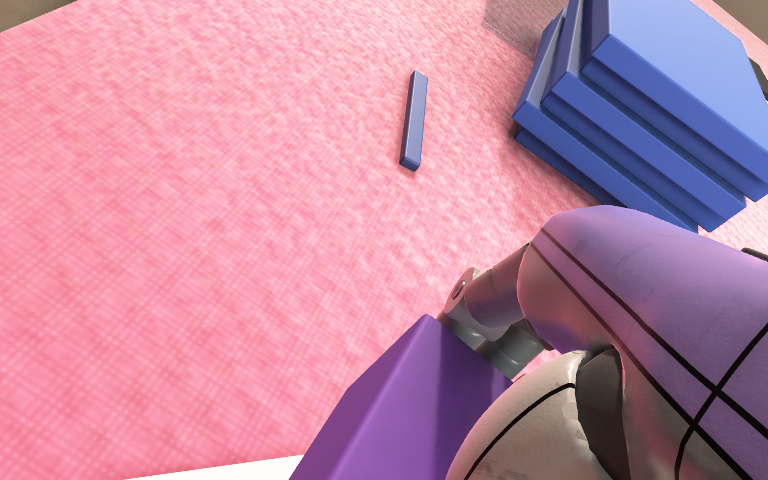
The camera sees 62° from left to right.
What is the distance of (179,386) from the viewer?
28.1 centimetres

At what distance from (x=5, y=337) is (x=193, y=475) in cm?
9.4

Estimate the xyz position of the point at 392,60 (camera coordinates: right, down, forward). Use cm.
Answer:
(0.8, -16.0, 56.8)

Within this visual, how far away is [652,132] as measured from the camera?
539mm

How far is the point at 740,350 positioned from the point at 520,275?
0.064 m

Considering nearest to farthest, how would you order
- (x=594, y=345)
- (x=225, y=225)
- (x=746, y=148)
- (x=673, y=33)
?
(x=594, y=345) → (x=225, y=225) → (x=746, y=148) → (x=673, y=33)

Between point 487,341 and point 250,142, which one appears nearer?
point 487,341

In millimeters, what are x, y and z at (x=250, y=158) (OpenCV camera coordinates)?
(-83, -51, 394)

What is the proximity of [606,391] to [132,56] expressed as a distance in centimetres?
38.7

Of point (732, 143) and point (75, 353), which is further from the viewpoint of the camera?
point (732, 143)

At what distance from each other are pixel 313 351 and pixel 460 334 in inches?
6.41

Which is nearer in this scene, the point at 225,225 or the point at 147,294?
the point at 147,294

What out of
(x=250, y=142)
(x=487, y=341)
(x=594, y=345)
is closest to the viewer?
(x=594, y=345)

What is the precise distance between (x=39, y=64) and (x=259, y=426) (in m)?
0.235

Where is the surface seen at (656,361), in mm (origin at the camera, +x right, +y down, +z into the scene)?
(32, 14, 75)

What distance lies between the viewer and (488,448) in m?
0.091

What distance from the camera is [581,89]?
20.81 inches

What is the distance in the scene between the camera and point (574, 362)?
91mm

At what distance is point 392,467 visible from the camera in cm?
14.3

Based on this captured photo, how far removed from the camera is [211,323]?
30.8 centimetres

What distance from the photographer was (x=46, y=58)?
35.8 centimetres

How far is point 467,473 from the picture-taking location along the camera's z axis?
0.306 feet

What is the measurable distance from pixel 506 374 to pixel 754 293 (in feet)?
0.427
